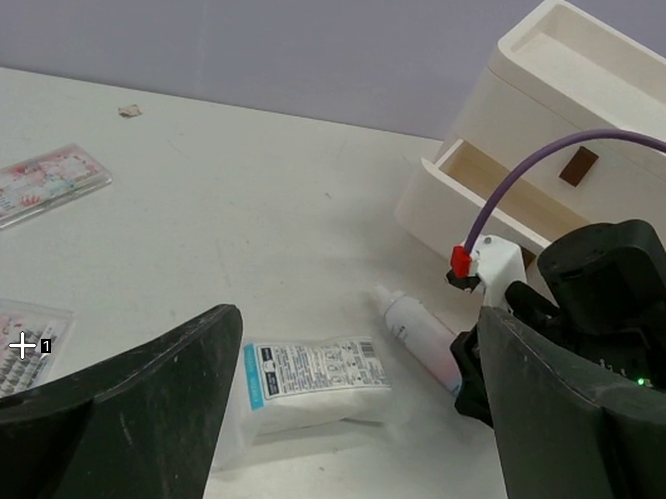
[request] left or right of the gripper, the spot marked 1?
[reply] Left for the spot marked 1.
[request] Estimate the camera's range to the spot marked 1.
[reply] The spot marked 1 sits about 38.4 centimeters away.
